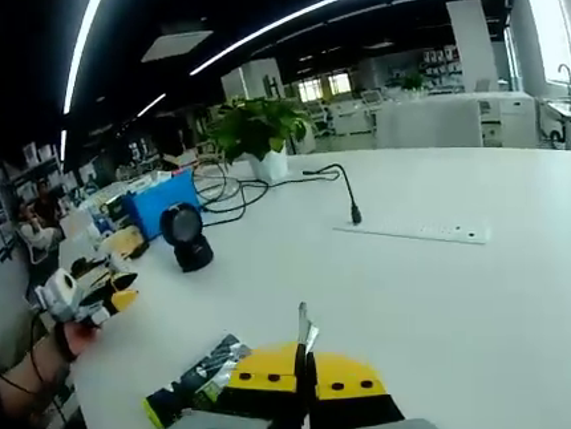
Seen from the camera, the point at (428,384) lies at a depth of 208 mm.
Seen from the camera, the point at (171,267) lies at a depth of 599 mm.
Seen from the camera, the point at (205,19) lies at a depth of 3225 mm.
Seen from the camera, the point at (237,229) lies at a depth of 701 mm.
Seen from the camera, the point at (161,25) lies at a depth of 2924 mm.
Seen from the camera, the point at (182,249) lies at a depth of 549 mm.
